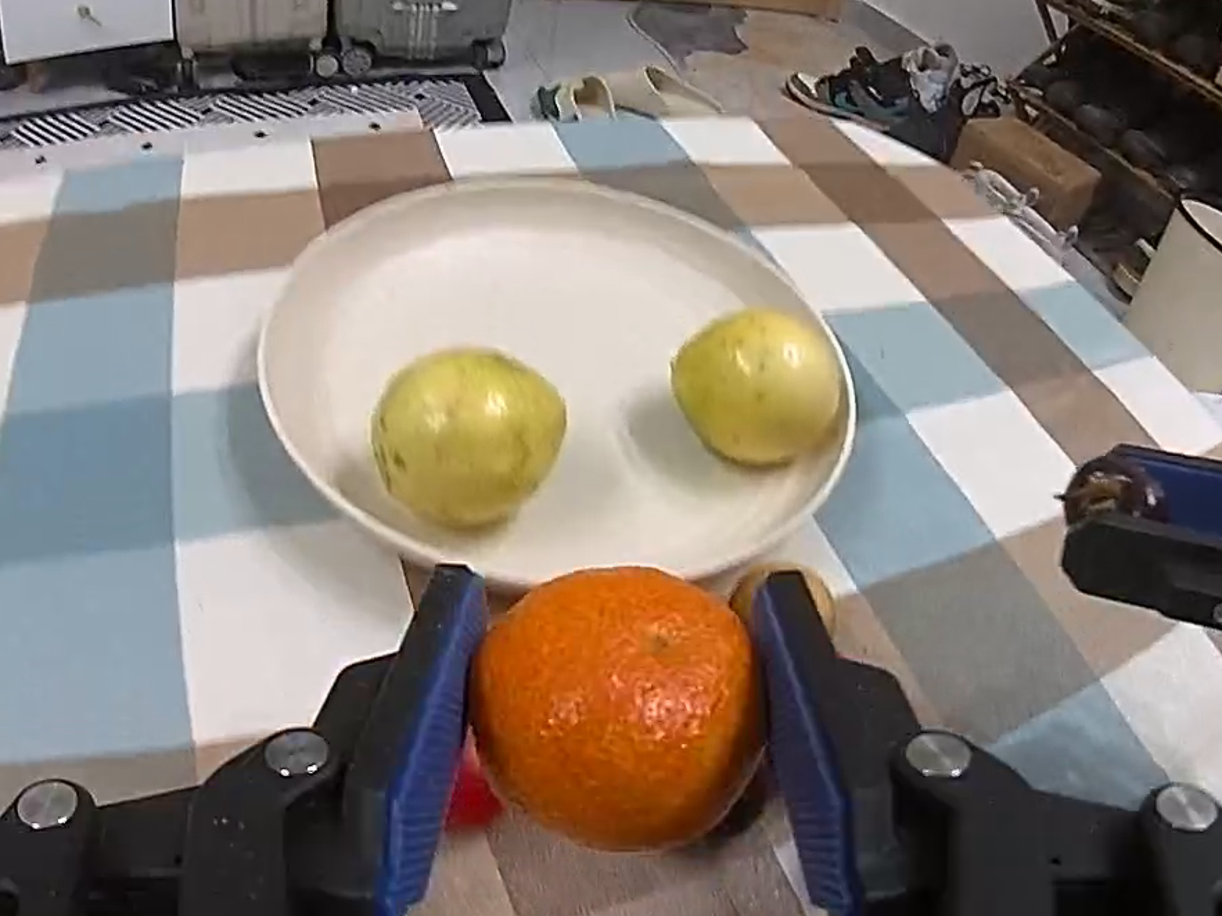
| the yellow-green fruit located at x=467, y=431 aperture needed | 5 centimeters |
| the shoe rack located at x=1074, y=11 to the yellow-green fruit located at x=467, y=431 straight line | 164 centimeters |
